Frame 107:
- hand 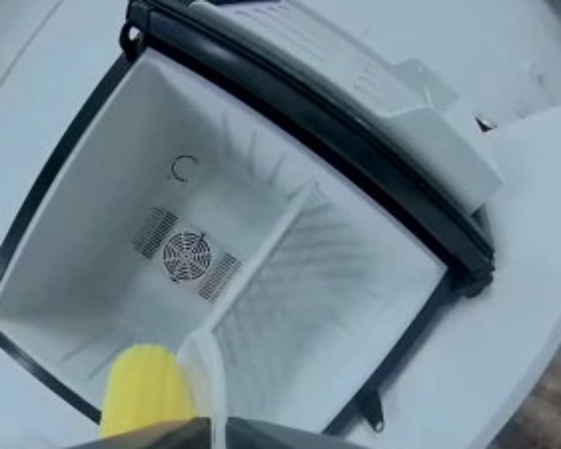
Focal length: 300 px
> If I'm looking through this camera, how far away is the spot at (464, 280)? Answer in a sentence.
Measured from the camera, the spot at (464, 280) is 33.1 cm away.
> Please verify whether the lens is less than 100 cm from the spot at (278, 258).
Yes
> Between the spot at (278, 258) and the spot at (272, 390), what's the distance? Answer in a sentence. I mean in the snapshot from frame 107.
The real-world distance between the spot at (278, 258) and the spot at (272, 390) is approximately 22.6 cm.
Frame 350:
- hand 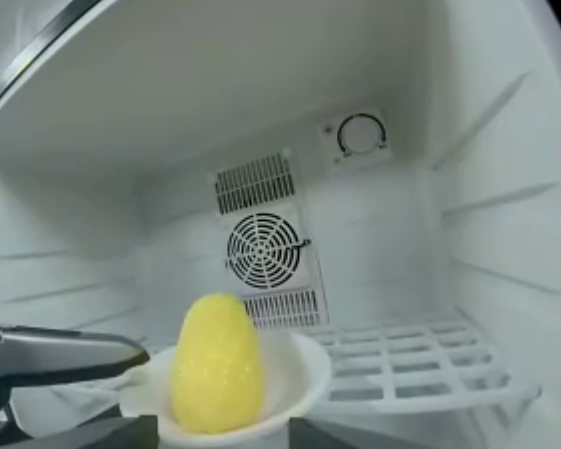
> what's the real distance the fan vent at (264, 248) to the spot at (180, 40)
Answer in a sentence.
The actual distance between the fan vent at (264, 248) and the spot at (180, 40) is close to 21.2 cm.
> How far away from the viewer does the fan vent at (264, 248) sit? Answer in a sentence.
The z-distance from the camera to the fan vent at (264, 248) is 32.5 cm.
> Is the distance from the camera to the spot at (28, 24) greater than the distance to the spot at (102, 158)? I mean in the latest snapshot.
Yes
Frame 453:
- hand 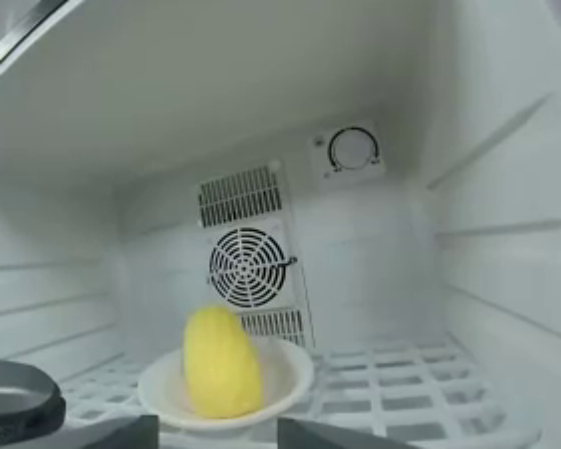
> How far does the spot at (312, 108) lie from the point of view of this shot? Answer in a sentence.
From where the picture was taken, the spot at (312, 108) is about 28.3 cm away.
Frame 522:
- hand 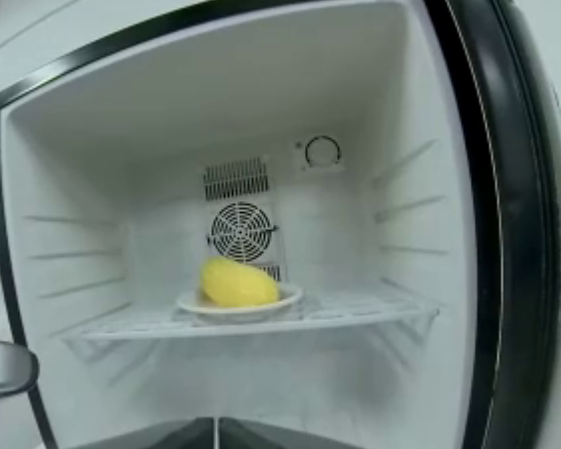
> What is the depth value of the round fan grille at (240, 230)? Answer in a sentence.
Along the camera's viewing axis, the round fan grille at (240, 230) is 41.2 cm out.
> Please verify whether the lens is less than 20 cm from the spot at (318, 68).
No
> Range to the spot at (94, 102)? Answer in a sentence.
In camera coordinates, the spot at (94, 102) has a depth of 25.5 cm.
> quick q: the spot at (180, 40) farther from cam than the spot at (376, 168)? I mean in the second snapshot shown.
No
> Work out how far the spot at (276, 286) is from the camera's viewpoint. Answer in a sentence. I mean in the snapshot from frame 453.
In camera coordinates, the spot at (276, 286) has a depth of 29.9 cm.
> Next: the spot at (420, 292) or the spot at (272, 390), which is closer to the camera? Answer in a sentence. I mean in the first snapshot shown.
Of the two, the spot at (420, 292) and the spot at (272, 390), the one nearest the camera is the spot at (420, 292).
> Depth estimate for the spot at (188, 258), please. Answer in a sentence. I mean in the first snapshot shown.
The camera depth at the spot at (188, 258) is 49.2 cm.
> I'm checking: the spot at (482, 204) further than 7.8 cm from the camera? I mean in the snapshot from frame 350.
Yes
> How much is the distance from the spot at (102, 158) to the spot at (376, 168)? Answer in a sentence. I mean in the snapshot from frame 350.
The spot at (102, 158) and the spot at (376, 168) sit about 29.2 cm from each other.
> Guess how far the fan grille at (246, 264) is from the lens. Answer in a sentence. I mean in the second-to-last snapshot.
The fan grille at (246, 264) has a depth from the camera of 30.6 cm.
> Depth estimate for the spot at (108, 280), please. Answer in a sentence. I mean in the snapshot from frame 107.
In camera coordinates, the spot at (108, 280) has a depth of 47.3 cm.
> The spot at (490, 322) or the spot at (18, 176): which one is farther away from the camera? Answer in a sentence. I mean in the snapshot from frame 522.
Seen from the camera, of the spot at (490, 322) and the spot at (18, 176) the further one is the spot at (18, 176).
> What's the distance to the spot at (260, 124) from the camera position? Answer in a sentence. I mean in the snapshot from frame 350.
By my estimate, the spot at (260, 124) is 32.4 cm from the camera.
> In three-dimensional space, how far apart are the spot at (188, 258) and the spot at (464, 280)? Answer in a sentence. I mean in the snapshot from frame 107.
The 3D distance between the spot at (188, 258) and the spot at (464, 280) comes to 40.3 cm.
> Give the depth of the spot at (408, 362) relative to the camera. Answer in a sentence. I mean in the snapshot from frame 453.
The spot at (408, 362) lies at roughly 20.7 cm from the camera.
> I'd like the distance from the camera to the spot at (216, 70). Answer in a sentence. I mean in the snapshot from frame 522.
Looking through the camera, the spot at (216, 70) is about 26.2 cm away.
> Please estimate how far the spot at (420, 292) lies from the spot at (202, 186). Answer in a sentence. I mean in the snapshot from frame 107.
The 3D distance between the spot at (420, 292) and the spot at (202, 186) comes to 37.0 cm.
